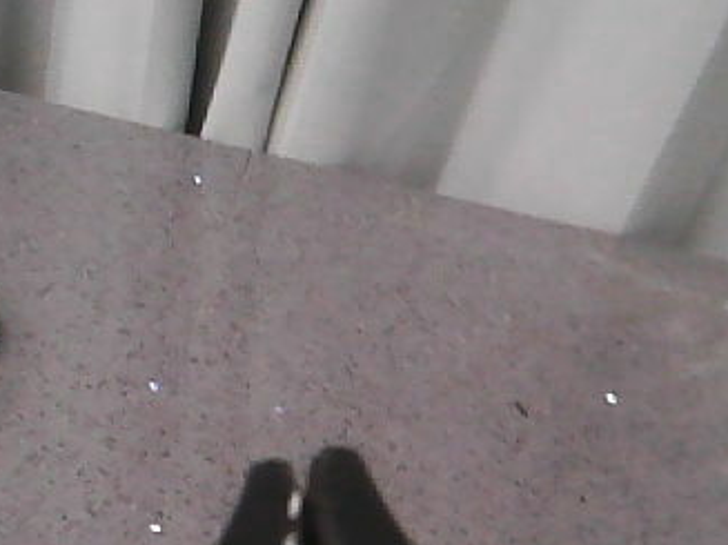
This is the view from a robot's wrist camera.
**Question:** Using depth, how far is the point at x=241, y=350 from the point at x=192, y=541?
**Answer:** 12.2 cm.

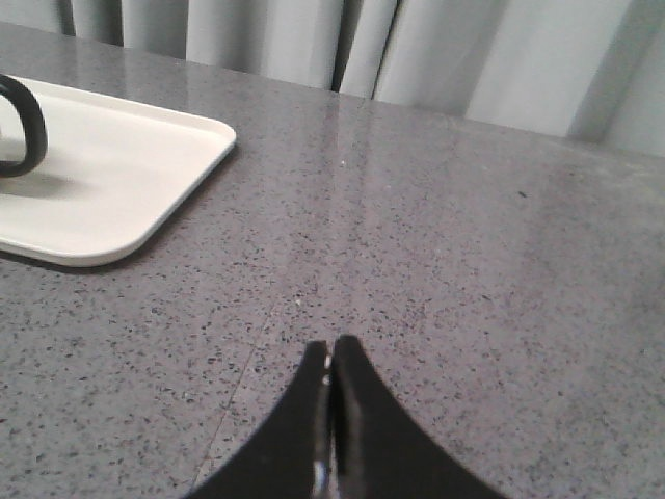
**Question:** Using depth, how far is the point at x=541, y=184 from the point at x=41, y=60?
**Answer:** 53.4 cm.

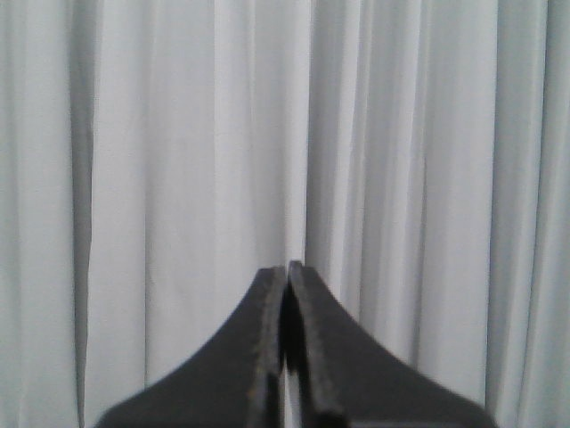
**Question:** Using depth, how far is the point at x=256, y=390 from the point at x=71, y=165?
**Answer:** 66.4 cm.

